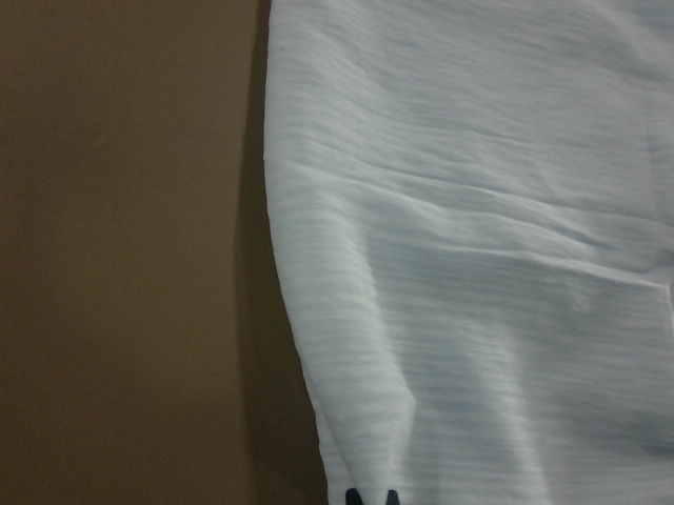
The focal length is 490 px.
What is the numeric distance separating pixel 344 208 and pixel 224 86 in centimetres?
7.1

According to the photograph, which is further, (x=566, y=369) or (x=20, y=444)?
(x=566, y=369)

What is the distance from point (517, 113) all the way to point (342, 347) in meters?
0.135

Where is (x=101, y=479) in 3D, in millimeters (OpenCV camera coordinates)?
(-77, 73, 159)

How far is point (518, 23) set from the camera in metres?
0.230

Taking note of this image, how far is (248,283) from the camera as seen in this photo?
0.183 m

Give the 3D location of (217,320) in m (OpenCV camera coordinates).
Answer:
(-0.044, 0.024, 0.178)

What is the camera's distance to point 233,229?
18.6cm

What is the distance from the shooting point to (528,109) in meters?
0.220

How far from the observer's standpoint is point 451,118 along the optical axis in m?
0.212

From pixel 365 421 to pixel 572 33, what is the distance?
206 mm

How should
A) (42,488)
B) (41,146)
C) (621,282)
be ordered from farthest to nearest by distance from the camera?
(621,282) → (41,146) → (42,488)

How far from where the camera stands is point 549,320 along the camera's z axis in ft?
0.652

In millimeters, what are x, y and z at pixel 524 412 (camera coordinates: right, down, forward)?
(72, 61, 189)

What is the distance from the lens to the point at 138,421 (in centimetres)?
16.5

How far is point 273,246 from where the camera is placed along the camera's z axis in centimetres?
18.3

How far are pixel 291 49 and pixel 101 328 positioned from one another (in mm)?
132

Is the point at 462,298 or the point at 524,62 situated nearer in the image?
the point at 462,298

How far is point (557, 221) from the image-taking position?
20.9 cm

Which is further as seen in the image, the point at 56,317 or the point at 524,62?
the point at 524,62

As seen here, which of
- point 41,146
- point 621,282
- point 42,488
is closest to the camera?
point 42,488

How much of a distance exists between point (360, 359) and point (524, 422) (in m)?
0.075

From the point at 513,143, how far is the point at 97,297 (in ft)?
0.586
